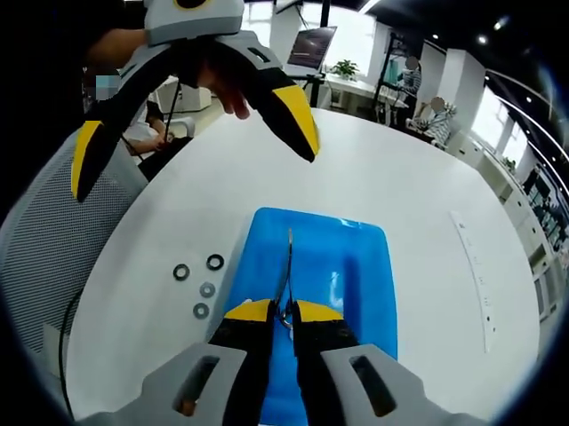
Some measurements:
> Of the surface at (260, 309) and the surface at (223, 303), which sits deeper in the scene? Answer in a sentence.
The more distant is the surface at (223, 303).
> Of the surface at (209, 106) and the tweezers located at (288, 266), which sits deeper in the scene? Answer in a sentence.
The more distant is the surface at (209, 106).
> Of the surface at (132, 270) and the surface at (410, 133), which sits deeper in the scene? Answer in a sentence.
The more distant is the surface at (410, 133).
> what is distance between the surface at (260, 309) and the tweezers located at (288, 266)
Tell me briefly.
Around 8.8cm.
